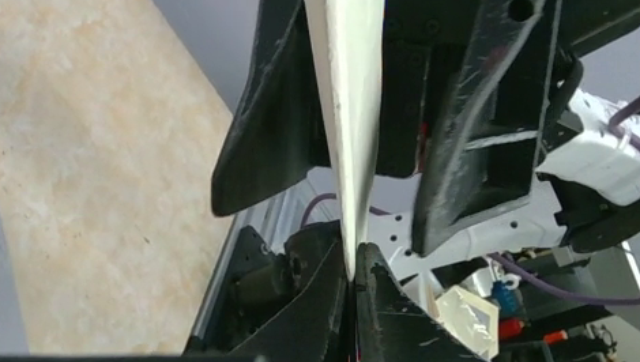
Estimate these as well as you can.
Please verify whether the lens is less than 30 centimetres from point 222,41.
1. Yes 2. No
2.
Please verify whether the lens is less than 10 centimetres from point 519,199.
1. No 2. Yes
1.
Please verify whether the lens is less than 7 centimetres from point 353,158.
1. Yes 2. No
2.
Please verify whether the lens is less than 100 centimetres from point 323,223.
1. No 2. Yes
2.
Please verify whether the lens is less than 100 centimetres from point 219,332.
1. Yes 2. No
1.
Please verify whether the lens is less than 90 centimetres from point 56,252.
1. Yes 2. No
1.
